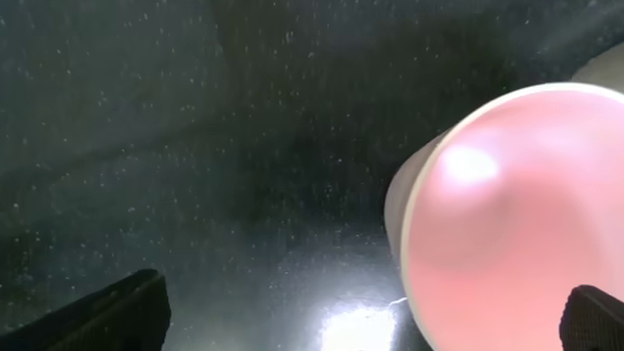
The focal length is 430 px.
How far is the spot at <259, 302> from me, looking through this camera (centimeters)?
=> 18.1
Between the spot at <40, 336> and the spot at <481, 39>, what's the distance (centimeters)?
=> 18.3
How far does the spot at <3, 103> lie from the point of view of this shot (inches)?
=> 7.0
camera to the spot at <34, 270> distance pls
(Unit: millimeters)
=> 179
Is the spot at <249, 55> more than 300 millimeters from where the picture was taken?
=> No.
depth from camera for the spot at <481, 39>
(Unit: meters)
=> 0.183
